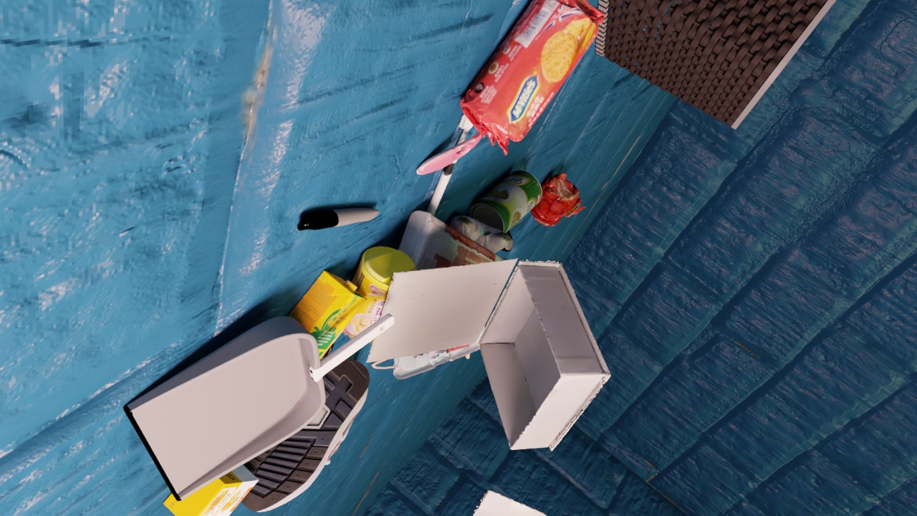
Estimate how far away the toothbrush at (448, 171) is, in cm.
78.9
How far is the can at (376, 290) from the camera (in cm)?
77.0
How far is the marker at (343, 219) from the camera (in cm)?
61.8
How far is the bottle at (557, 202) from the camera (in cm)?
137.8
